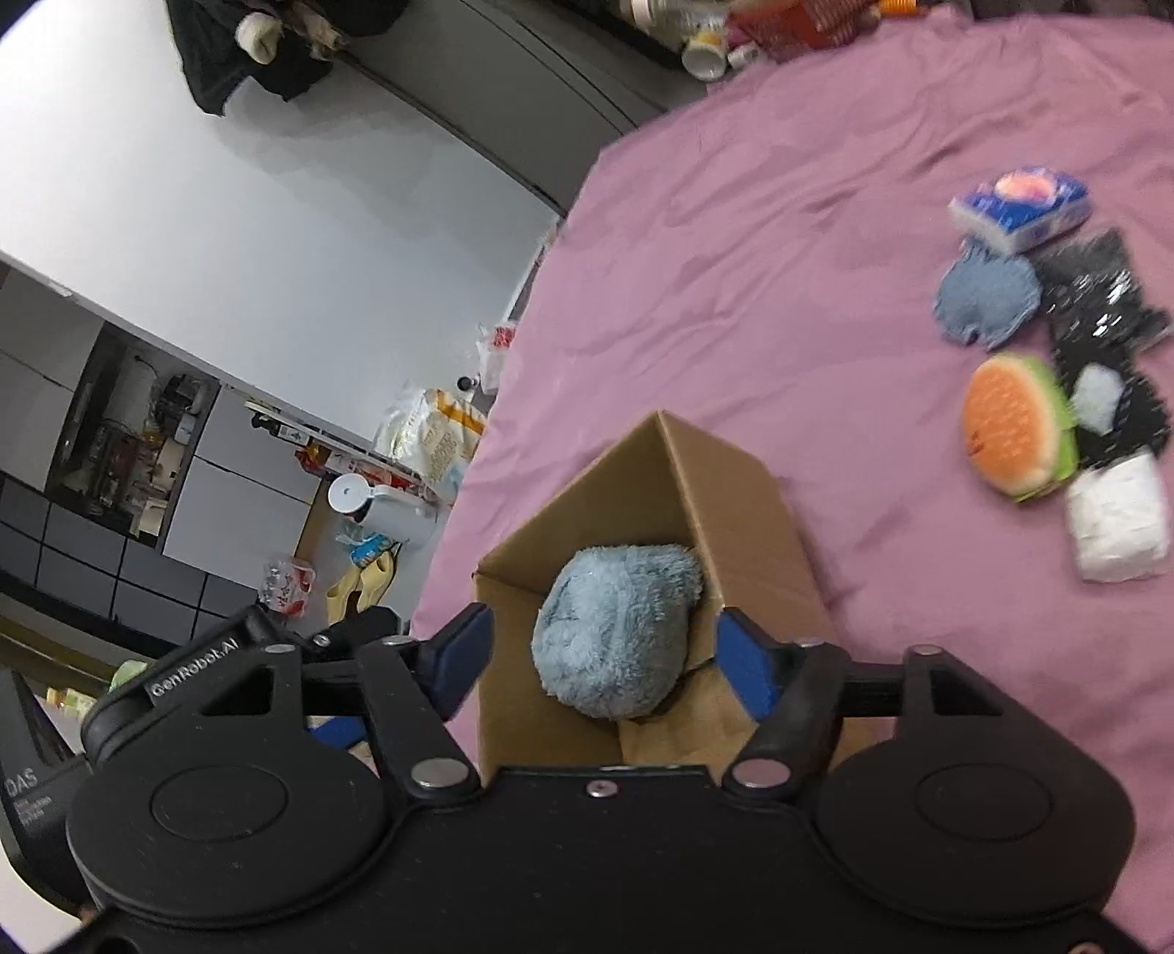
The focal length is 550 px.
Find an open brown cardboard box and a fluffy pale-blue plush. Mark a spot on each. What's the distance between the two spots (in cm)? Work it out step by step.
Open brown cardboard box: at (742, 507), depth ≈ 22.2 cm
Fluffy pale-blue plush: at (617, 632), depth ≈ 24.5 cm
Gap across the image ≈ 7.7 cm
Depth gap = 24.5 − 22.2 = 2.3 cm
Distance = √(gap across the image² + depth gap²) = √(7.7² + 2.3²) = 8.0 cm
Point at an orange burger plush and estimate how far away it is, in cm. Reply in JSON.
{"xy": [1017, 426], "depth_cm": 16.7}
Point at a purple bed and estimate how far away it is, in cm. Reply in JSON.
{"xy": [771, 316], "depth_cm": 33.0}
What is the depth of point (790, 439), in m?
0.289
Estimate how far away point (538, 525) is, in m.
0.287
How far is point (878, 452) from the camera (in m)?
0.245
